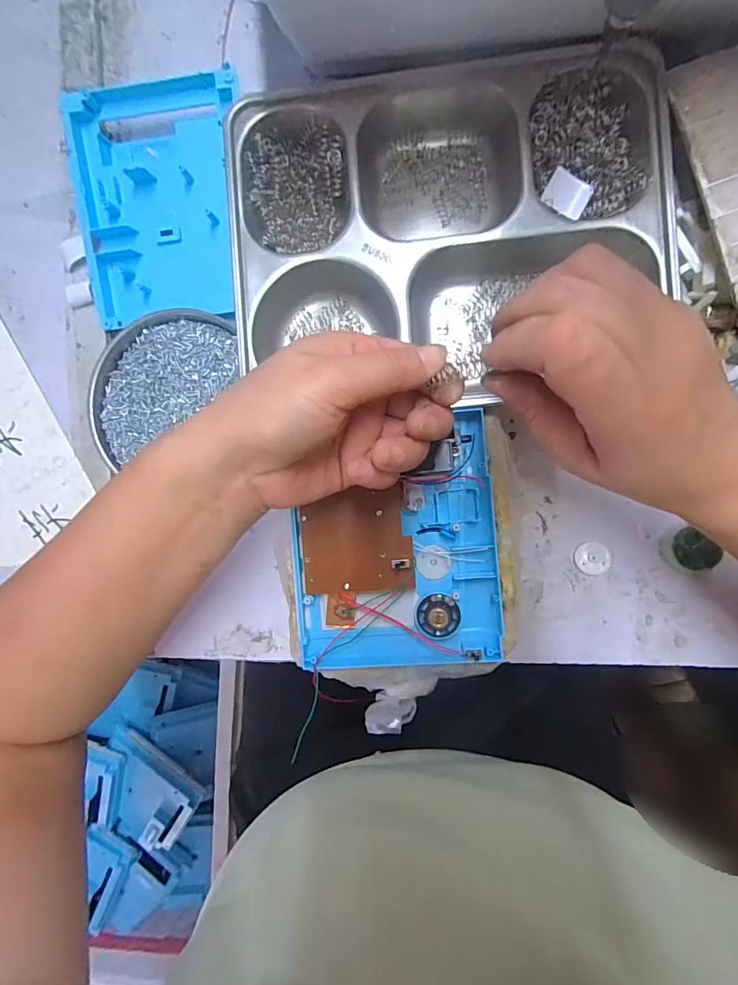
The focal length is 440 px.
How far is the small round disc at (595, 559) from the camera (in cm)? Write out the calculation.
Edges: (573, 559), (612, 559)
Physical size ≈ 2.8 cm
Size in the image = 612 − 573 = 39 px
Depth = focal length × physical size ÷ size in the image = 440 × 2.8 ÷ 39 = 31.6 cm
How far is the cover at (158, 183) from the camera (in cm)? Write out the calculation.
Edges: (130, 84), (130, 325)
Physical size ≈ 17.3 cm
Size in the image = 325 − 84 = 241 px
Depth = focal length × physical size ÷ size in the image = 440 × 17.3 ÷ 241 = 31.6 cm
